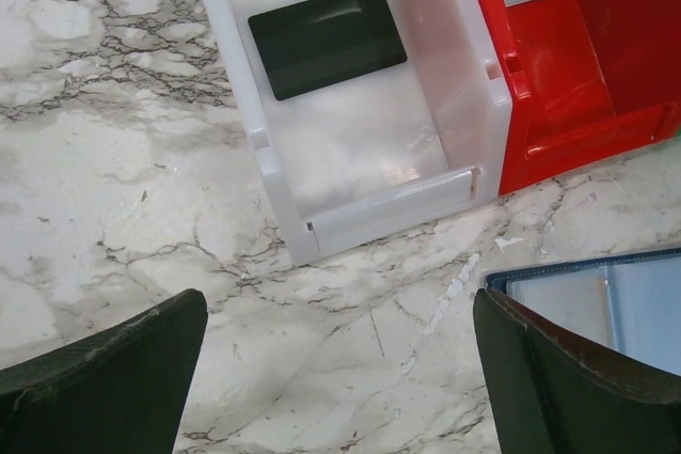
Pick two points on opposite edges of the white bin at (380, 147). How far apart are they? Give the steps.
Actual span ≈ 11.9 cm
Edges: (243, 124), (490, 41)
Span in the image = √((490 - 243)² + (124 - 41)²) = 261 px
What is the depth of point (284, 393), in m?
0.272
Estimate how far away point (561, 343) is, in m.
0.097
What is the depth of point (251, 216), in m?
0.273
